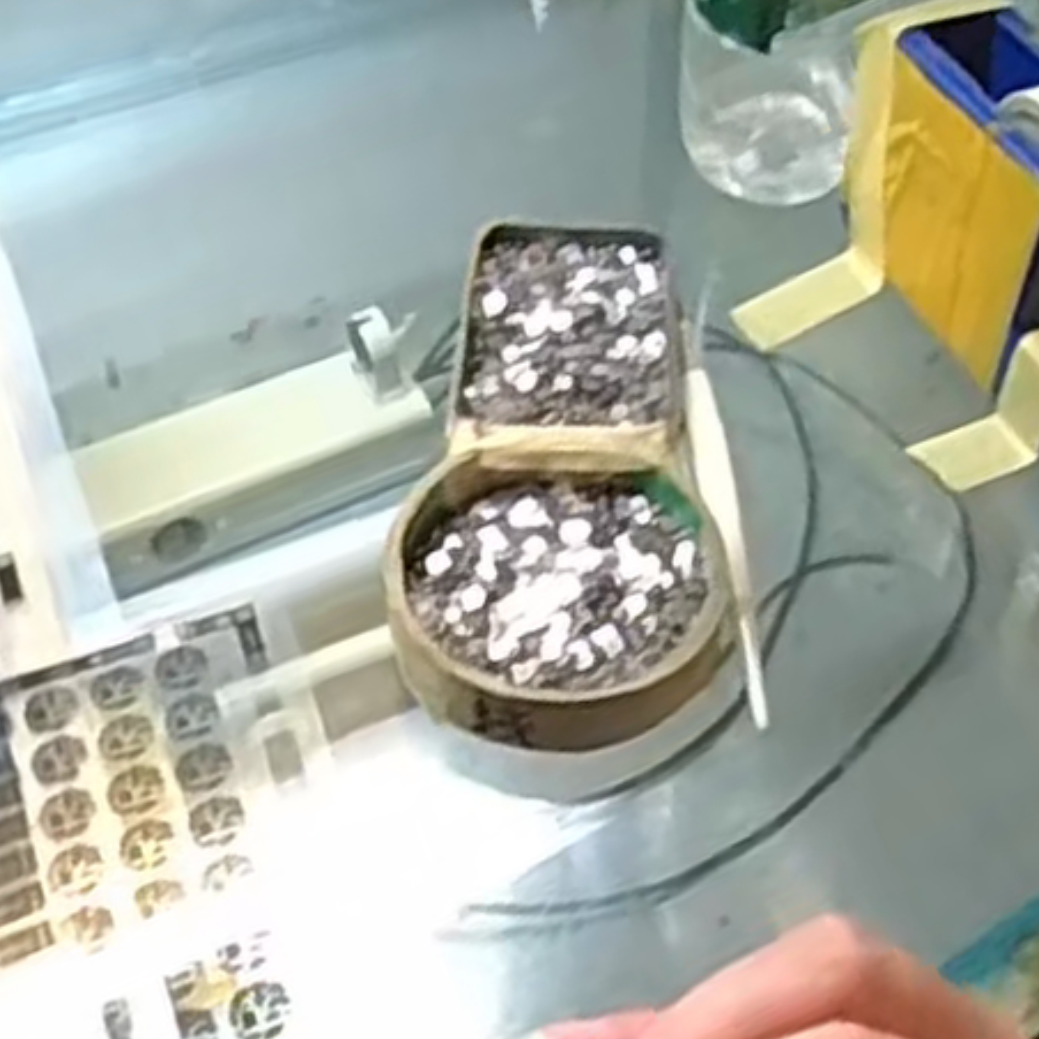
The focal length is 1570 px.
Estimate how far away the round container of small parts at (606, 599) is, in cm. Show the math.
Opposite edges: (386, 599), (731, 599)
Actual span ~ 8.5 cm
Span in the image = 731 - 386 = 345 px
Distance from the camera = focal length * actual span / span in the image = 1570 * 8.5 / 345 = 38.7 cm
